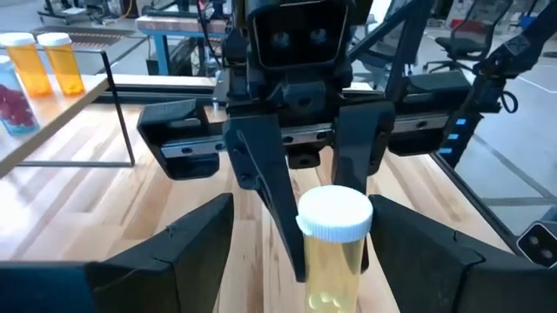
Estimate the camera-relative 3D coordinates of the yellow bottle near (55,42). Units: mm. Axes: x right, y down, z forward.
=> [-233, -121, 289]
